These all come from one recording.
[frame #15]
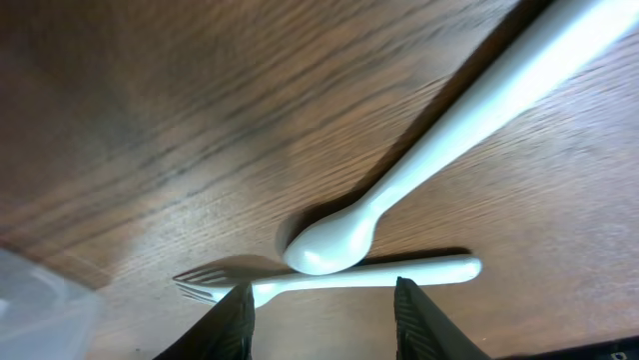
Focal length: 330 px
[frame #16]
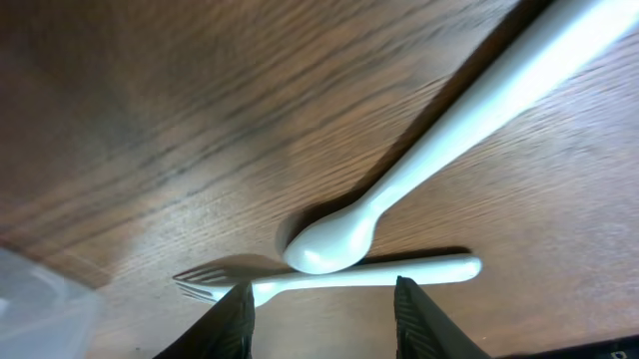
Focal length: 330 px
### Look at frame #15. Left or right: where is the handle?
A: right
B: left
A

